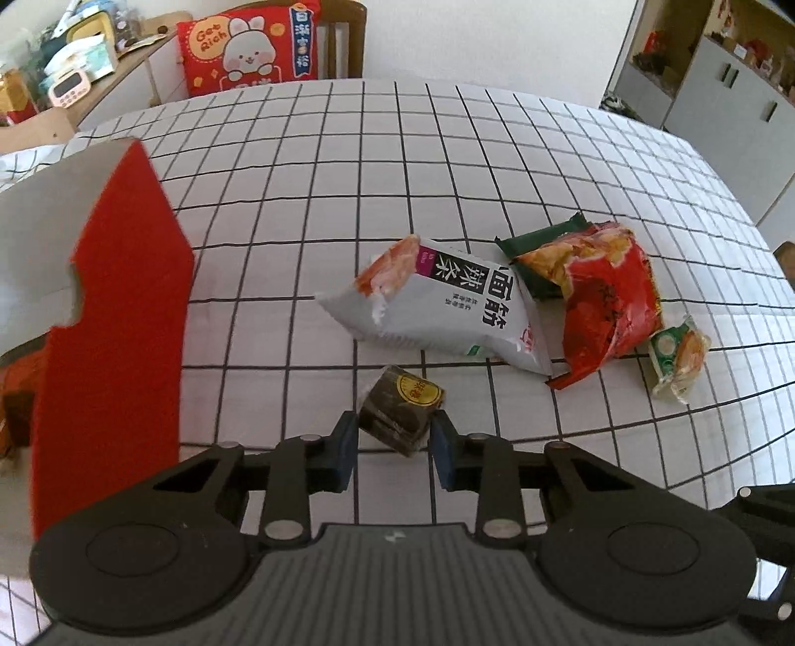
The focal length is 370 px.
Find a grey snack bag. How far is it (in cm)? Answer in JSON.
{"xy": [447, 308], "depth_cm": 18.6}
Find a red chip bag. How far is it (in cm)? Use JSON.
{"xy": [608, 293], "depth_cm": 16.6}
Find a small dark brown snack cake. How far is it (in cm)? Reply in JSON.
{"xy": [400, 405], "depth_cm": 14.6}
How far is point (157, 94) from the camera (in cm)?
55.5
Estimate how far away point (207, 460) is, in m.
0.080
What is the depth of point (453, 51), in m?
0.816
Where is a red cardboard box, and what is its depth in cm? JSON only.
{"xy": [115, 308], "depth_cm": 12.8}
